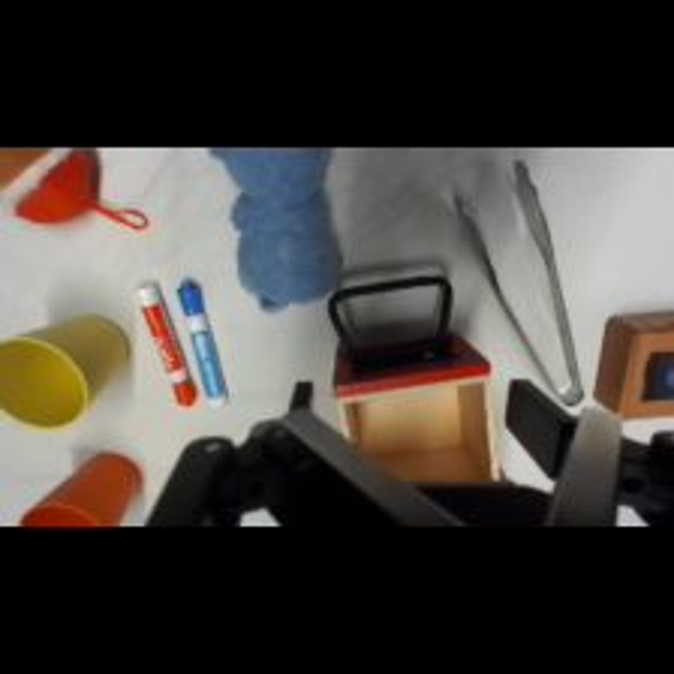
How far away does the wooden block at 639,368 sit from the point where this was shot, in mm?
320 mm

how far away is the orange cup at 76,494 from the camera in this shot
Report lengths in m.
0.321 m

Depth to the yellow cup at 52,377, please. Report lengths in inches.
12.8 in

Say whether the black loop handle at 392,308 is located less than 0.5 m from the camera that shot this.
yes

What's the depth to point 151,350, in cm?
35.3 cm

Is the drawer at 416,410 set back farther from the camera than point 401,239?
yes

